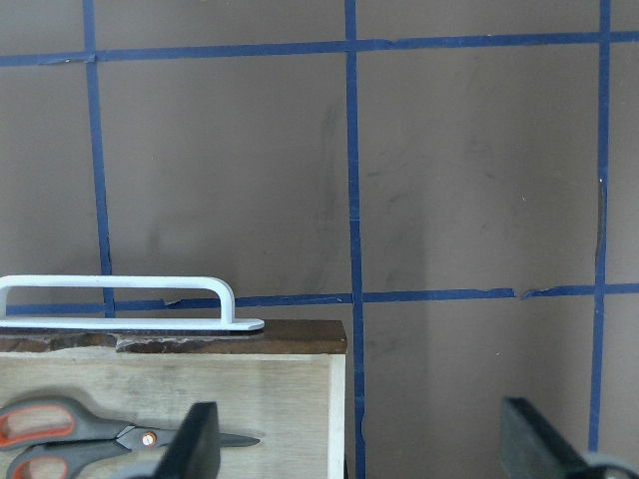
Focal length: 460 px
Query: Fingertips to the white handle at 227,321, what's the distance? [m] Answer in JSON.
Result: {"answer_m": 0.167}
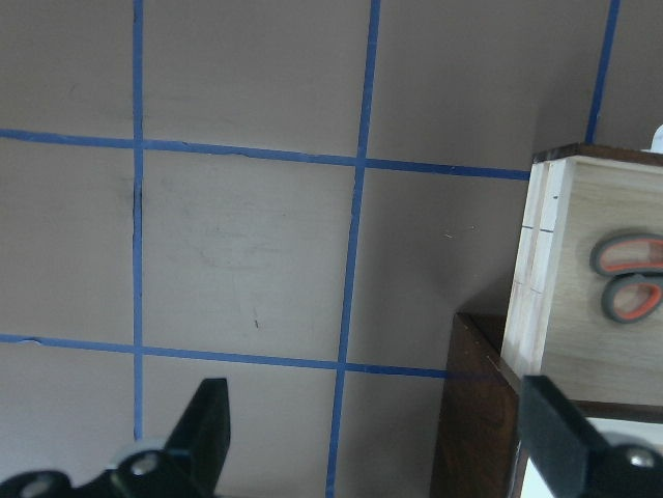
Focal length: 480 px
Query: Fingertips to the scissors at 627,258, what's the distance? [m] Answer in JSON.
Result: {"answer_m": 0.384}
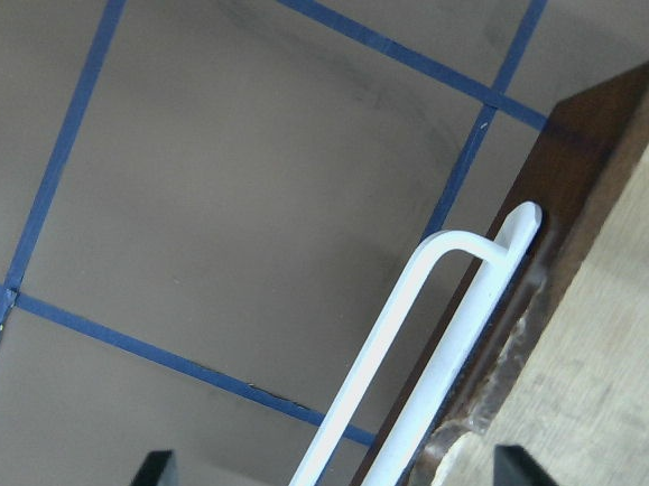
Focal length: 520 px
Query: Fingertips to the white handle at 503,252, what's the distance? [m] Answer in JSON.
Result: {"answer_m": 0.104}
